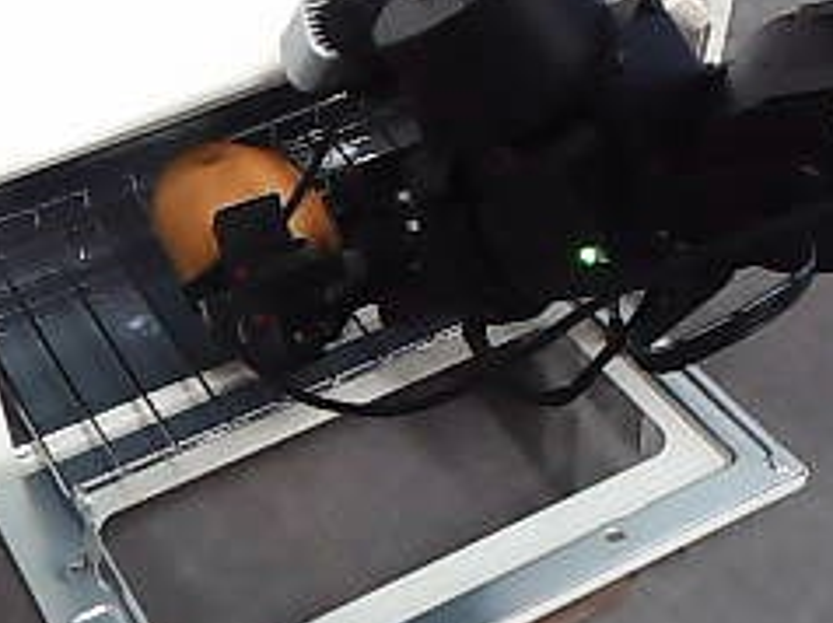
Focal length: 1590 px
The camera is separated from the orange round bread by 58.7 centimeters.
